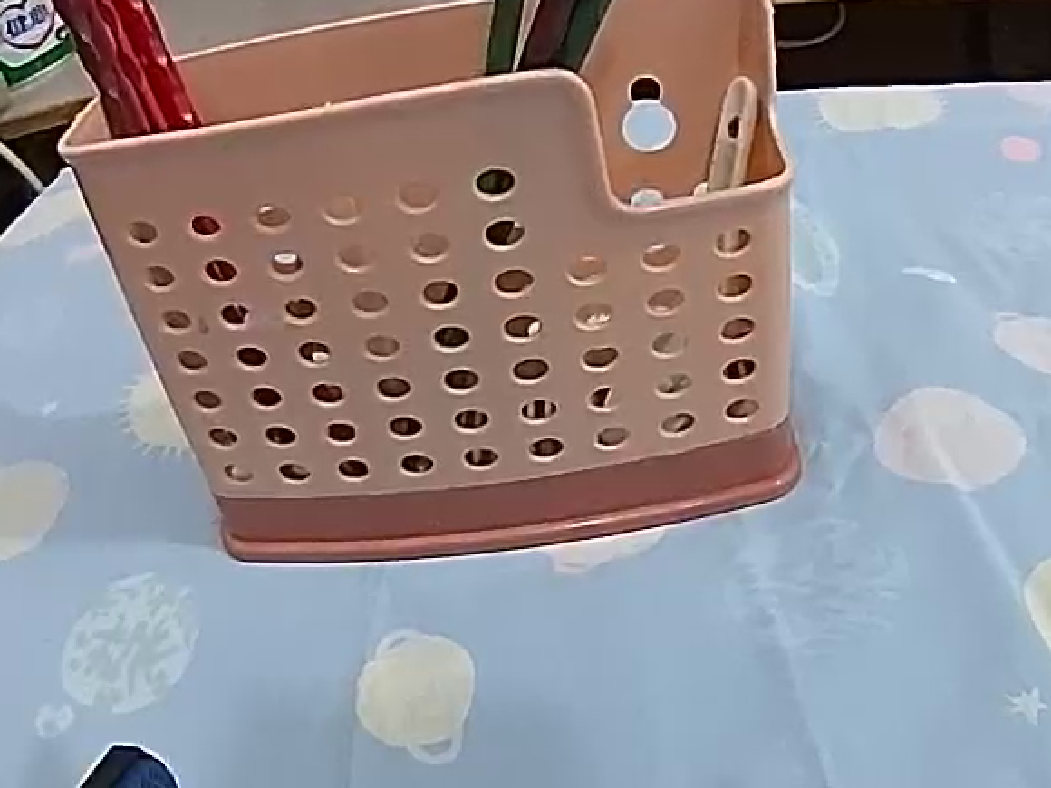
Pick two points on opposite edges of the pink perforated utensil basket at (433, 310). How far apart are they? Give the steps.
Actual size ~ 15.7 cm
Edge pixels: (408, 12), (480, 549)
Size in pixels = sqrt((480 - 408)**2 + (549 - 12)**2) = 542 px
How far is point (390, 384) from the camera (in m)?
0.302
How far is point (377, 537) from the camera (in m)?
0.334
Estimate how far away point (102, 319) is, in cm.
45.2
